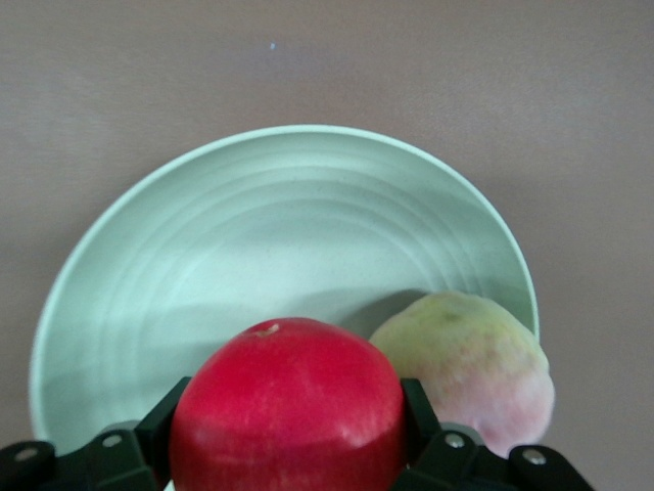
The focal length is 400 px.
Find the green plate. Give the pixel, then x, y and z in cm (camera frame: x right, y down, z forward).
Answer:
(203,267), at (-5.8, 0.9, 18.2)

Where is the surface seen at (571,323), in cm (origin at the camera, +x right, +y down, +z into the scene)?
(14.5, 4.6, 23.4)

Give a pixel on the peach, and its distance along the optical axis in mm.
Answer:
[469, 367], 149 mm

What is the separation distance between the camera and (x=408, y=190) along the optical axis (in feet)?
0.61

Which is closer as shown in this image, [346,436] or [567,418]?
[346,436]

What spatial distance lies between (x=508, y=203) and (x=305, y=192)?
0.11 meters

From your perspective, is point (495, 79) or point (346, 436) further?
point (495, 79)

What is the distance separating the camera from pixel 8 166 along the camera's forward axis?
0.16m

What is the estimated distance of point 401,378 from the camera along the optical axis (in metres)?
0.15

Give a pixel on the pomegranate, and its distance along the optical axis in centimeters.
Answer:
(288,404), 10.9 centimeters

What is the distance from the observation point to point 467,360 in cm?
15.0

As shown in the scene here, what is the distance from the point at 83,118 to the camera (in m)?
0.17

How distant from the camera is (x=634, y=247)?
0.23 metres

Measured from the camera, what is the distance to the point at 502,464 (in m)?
0.10

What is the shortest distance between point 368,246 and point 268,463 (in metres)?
0.12

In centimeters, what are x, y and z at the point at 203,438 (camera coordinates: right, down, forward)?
(-3.5, 5.3, 10.9)

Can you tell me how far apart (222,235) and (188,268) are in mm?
22

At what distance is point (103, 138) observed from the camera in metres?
0.17

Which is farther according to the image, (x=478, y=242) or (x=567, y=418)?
(x=567, y=418)

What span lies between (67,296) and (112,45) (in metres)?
0.10
